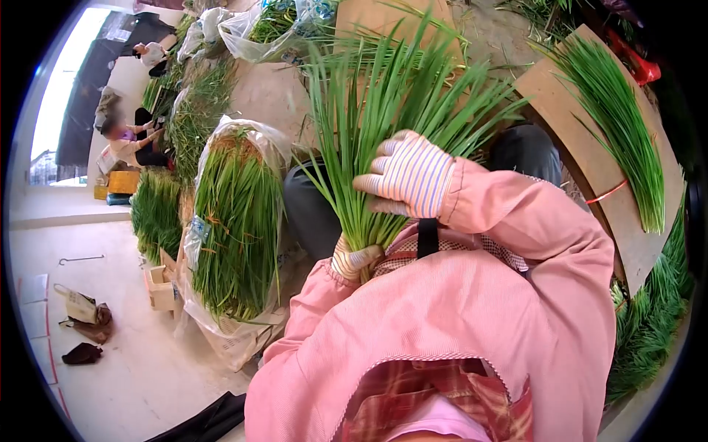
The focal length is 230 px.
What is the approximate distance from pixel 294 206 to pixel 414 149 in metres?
0.322

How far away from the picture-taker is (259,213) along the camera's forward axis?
54.8 centimetres

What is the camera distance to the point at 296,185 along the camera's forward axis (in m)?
0.468

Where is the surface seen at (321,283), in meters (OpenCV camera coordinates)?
(-0.058, 0.098, 0.363)

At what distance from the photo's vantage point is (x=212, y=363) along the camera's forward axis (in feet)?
3.289

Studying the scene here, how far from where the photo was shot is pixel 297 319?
36.3cm

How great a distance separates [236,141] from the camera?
52.6 centimetres

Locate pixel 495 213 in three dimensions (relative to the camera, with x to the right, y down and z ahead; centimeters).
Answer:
(14.2, -1.1, 20.0)

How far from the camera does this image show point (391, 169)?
0.786 ft

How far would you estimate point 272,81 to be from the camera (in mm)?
1125

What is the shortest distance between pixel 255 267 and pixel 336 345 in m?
0.467

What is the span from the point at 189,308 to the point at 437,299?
0.758m

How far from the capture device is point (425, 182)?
226 mm

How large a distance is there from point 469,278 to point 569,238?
0.136 meters

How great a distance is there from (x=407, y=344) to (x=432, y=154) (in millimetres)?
193

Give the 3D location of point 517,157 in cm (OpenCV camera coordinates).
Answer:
(28.5, -11.9, 31.5)

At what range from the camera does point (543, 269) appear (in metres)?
0.189
